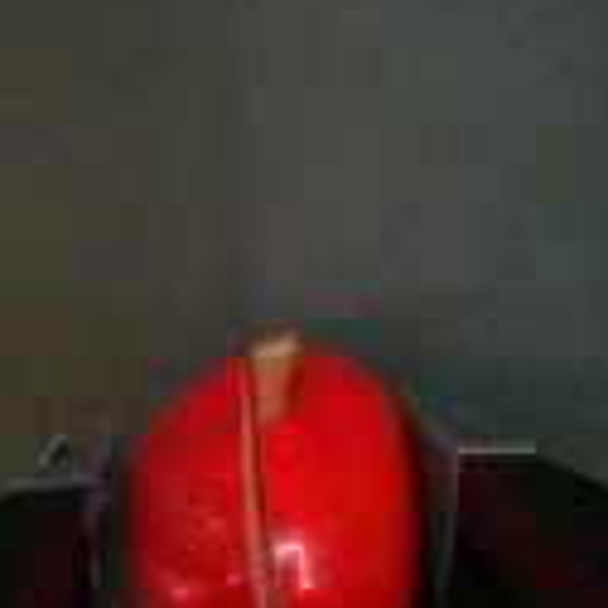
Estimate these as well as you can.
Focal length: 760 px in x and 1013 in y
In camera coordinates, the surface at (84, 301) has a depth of 6.9 in.
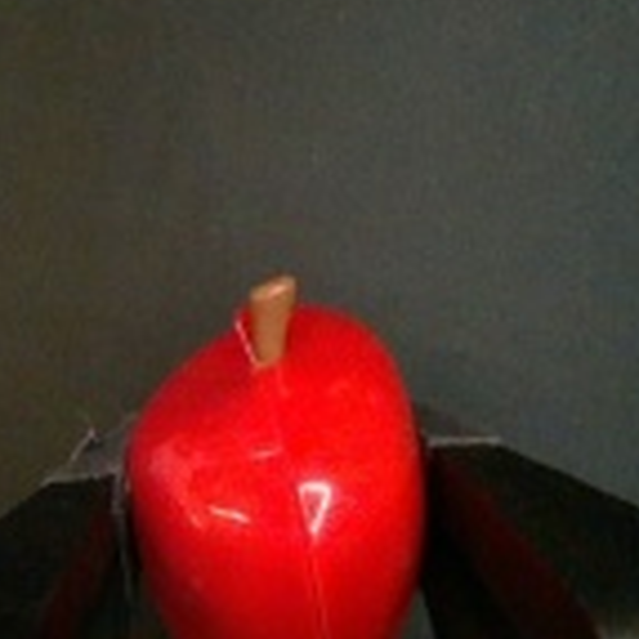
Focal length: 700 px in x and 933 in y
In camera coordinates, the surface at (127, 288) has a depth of 7.5 in.
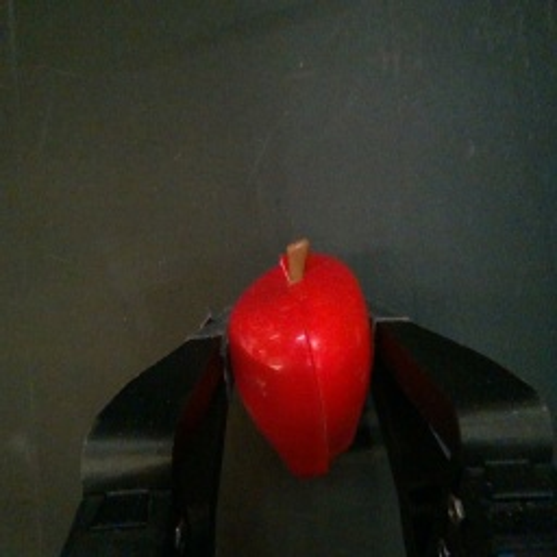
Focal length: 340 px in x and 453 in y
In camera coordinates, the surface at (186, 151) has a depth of 7.7 in.
